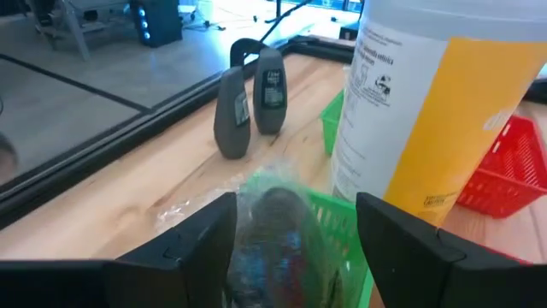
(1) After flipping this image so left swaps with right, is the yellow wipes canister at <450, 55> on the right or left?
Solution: left
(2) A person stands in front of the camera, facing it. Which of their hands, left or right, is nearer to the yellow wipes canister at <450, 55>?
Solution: left
